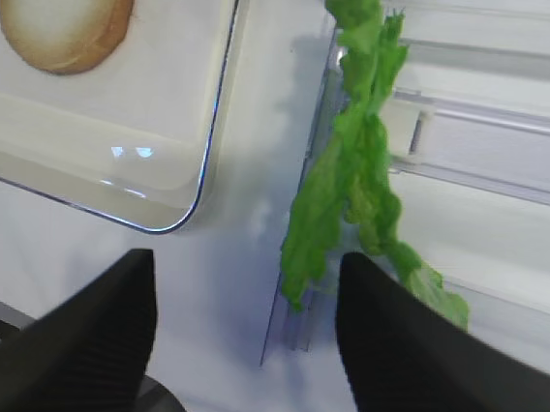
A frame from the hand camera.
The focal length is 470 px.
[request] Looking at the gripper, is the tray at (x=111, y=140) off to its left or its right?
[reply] Left, no doubt.
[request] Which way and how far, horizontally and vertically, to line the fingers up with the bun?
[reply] About 11 cm to the left and 6 cm up.
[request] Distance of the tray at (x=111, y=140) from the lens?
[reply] The tray at (x=111, y=140) sits about 29 cm away.
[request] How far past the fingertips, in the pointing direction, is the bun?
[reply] 19 cm along the approach axis.
